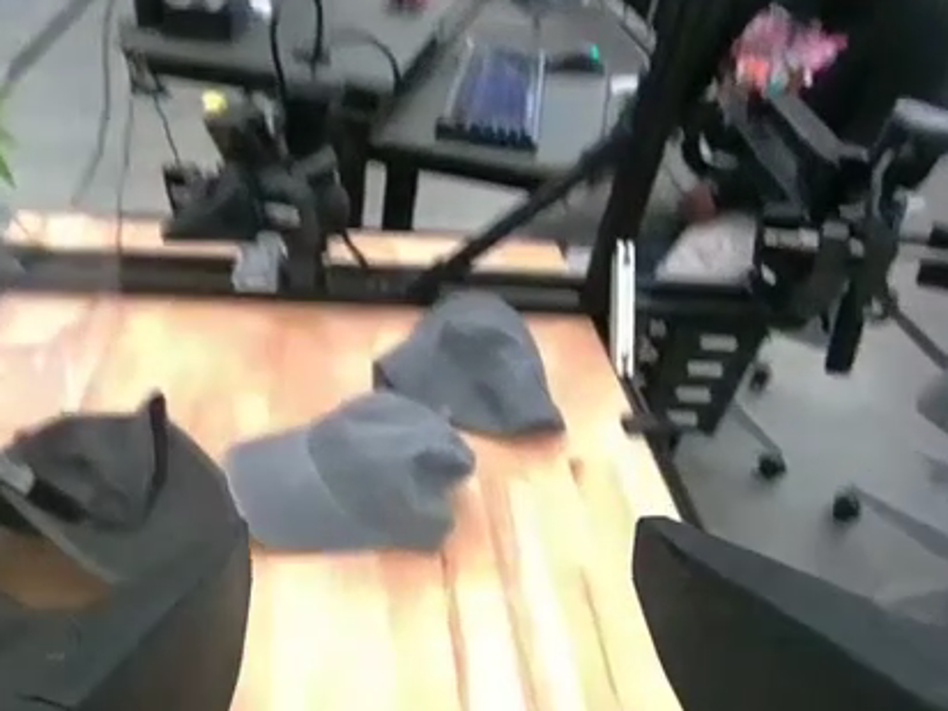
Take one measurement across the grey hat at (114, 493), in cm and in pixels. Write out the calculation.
Actual span: about 16.6 cm
Edges: (10, 524), (215, 465)
Apparent span = sqrt((215 - 10)^2 + (524 - 465)^2) = 213 px
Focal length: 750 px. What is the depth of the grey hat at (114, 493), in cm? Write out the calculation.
Depth = focal length * actual span / apparent span = 750 * 16.6 / 213 = 58.5 cm
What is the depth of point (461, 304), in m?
0.838
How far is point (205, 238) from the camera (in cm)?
68.2
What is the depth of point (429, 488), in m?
0.631
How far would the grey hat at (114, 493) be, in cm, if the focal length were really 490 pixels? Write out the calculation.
Depth = focal length * actual span / apparent span = 490 * 16.6 / 213 = 38.2 cm
